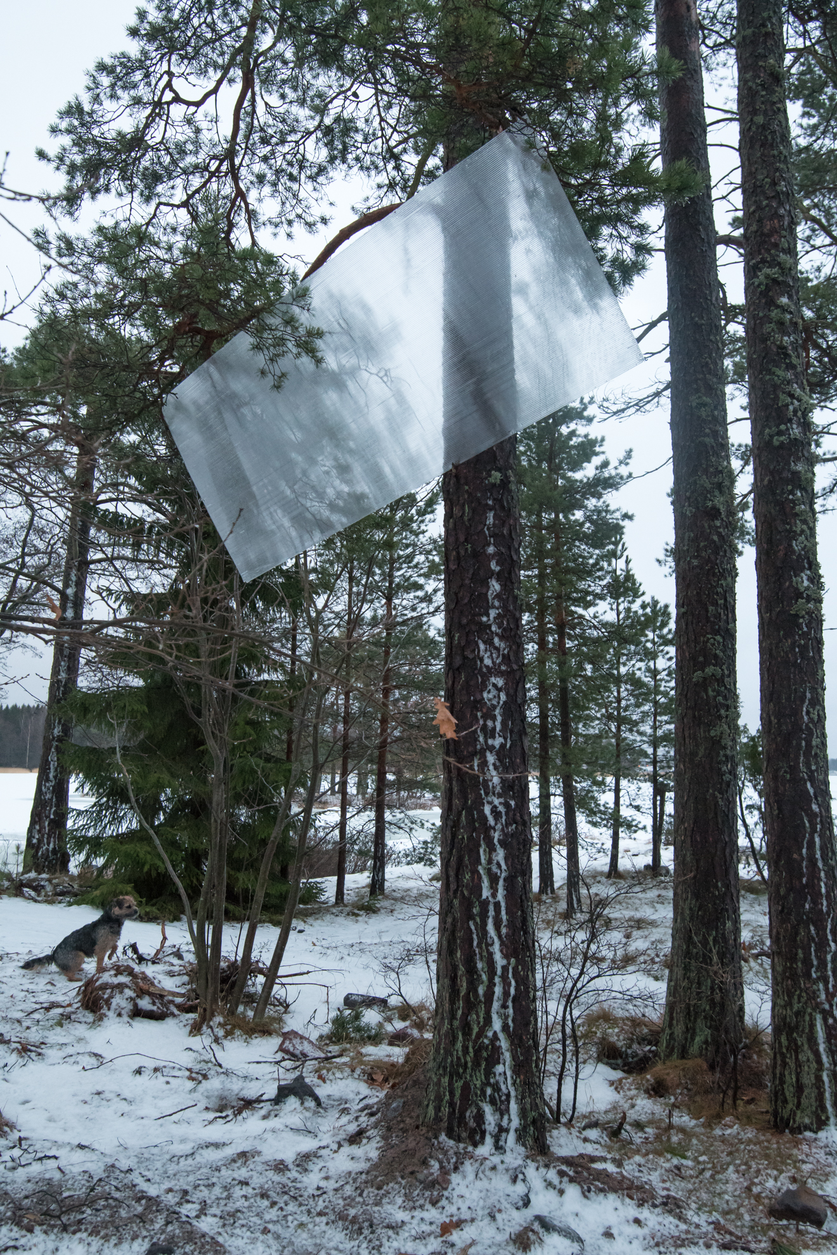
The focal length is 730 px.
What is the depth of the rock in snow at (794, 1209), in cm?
262.3
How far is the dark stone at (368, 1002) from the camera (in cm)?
510.5
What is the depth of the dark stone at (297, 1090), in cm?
333.4
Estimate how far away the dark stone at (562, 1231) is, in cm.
239.5
